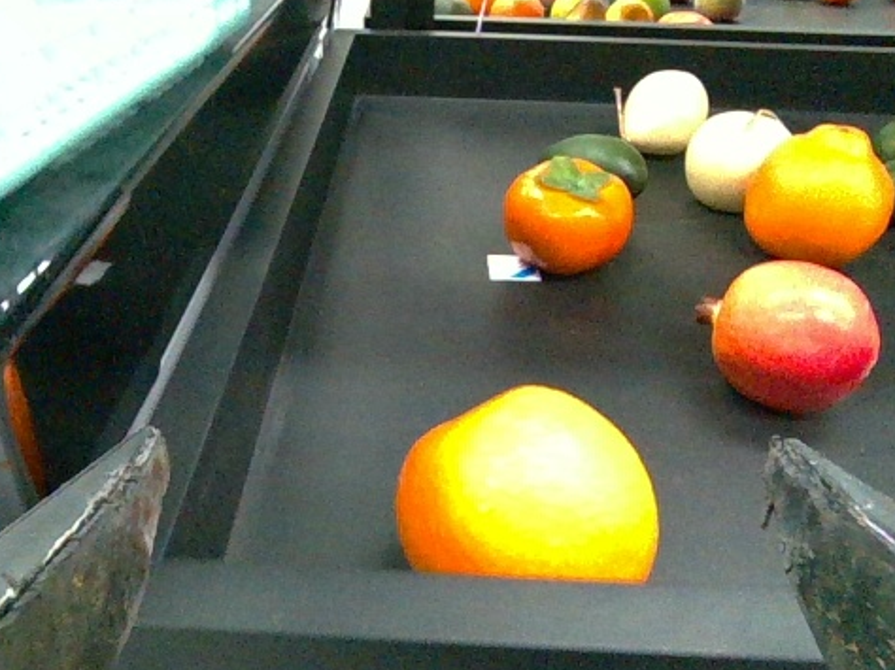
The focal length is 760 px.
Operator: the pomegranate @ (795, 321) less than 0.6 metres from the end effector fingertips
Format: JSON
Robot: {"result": true}
